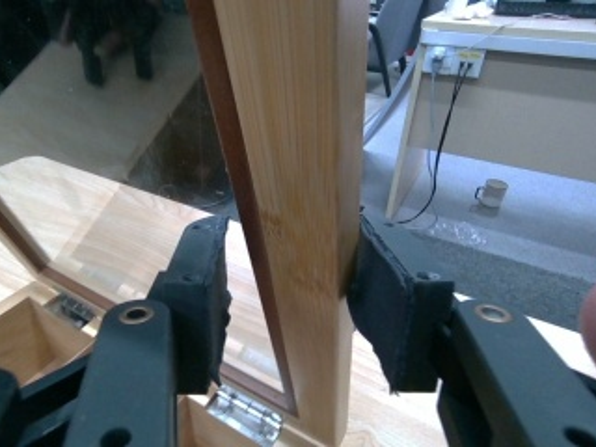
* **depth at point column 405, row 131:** 152 cm
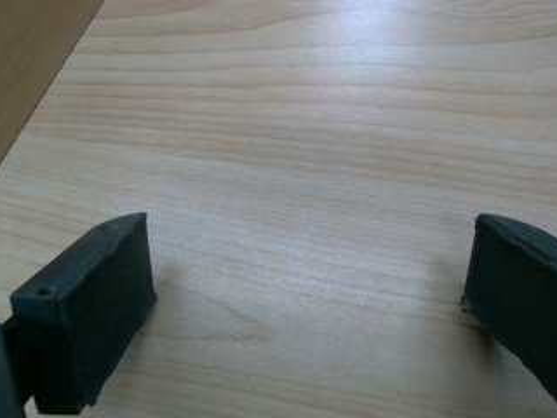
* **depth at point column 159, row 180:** 12 cm
